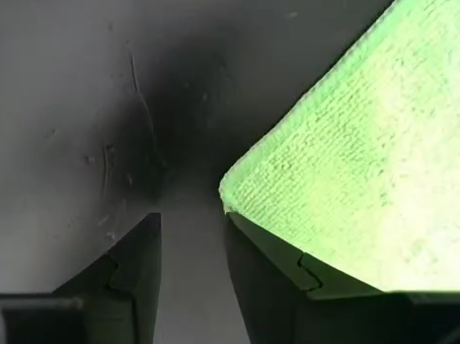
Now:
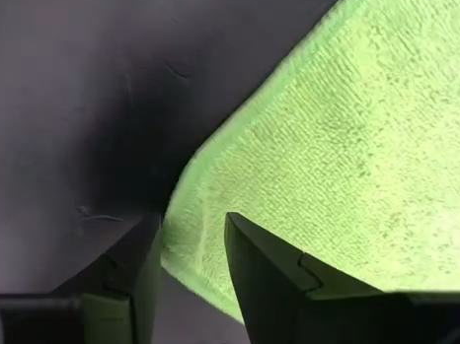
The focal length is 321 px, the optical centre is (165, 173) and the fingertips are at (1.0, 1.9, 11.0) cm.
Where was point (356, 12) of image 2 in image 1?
[381, 46]
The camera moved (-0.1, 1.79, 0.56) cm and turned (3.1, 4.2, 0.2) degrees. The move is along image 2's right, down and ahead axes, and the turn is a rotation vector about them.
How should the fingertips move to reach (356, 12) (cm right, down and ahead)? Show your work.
In image 1: (381, 46)
Lens distortion: small
Without the rotation = (381, 46) rotated by (-3.1, -4.2, -0.2) degrees = (344, 70)
Disparity in y = 70 - 12 = 58 px
Pixels from centre = 70 - 173 = -103 px
Depth = (focal length × move down - pixels from centre × move ahead) / disparity = (321 × 1.79 - (-103) × 0.56) / 58 = (574.59 - (-57.68)) / 58 = 632.27 / 58 = 10.9 cm
Right of the camera ≈ 6.6 cm
Down from the camera ≈ -5.6 cm
From the fingertips = (right, down, depth) - fingertips = (6.6, -5.6, 10.9) - (1.0, 1.9, 11.0) = (5.6, -7.5, -0.1) cm
Between the fingers? no
